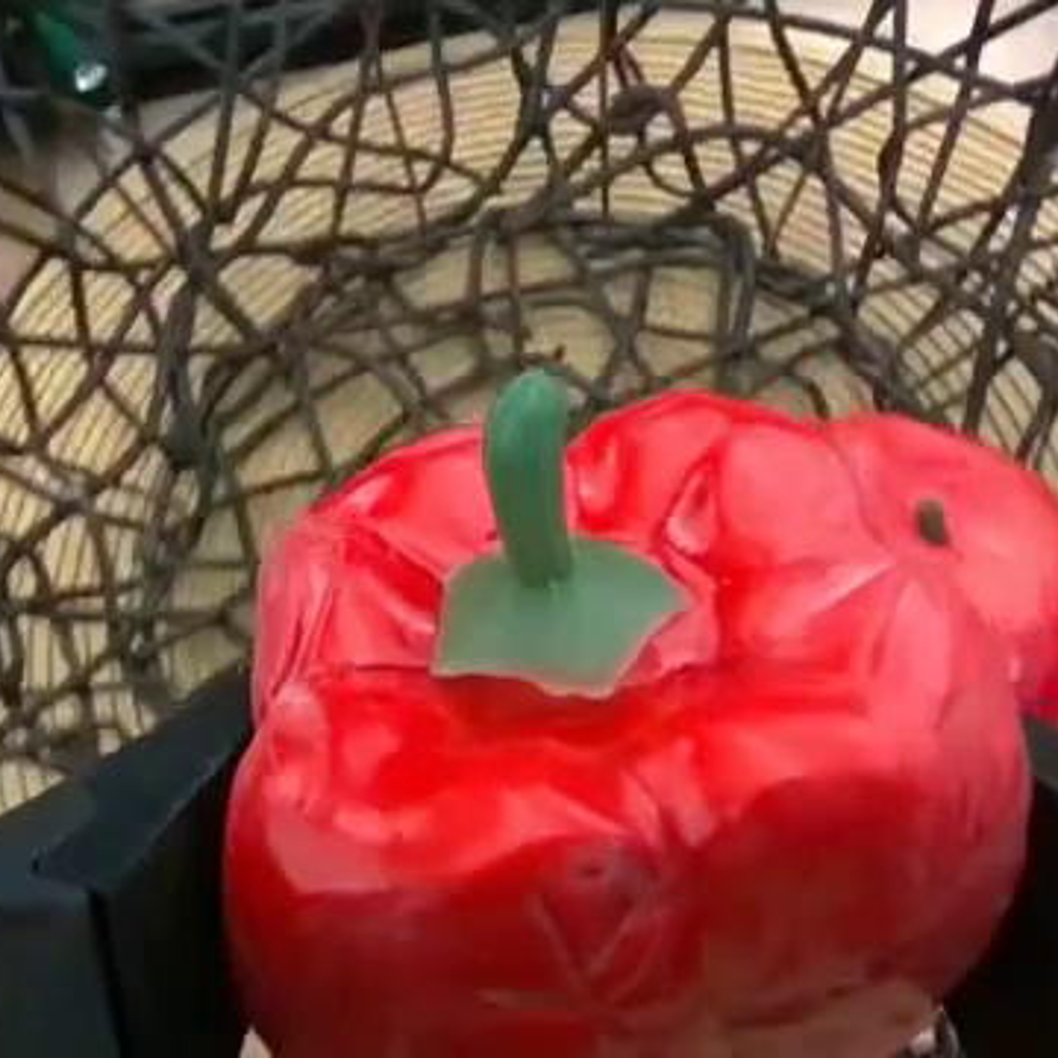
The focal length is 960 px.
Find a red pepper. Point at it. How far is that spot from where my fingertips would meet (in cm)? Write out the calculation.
Where the fingertips would meet: pixel (572, 695), depth ≈ 10.9 cm
Red pepper: pixel (627, 824), depth ≈ 6.4 cm
Ahead = object depth − fingertip depth = 6.4 − 10.9 = -4.5 cm
Right of the fingertips ≈ -0.1 cm
Down from the fingertips ≈ 0.1 cm
Straight-line distance = √(ahead² + right² + down²) = √((-4.5)² + (-0.1)² + 0.1²) = 4.5 cm
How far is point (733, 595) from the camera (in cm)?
7.8
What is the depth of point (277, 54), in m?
0.292
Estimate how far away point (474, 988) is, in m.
0.065
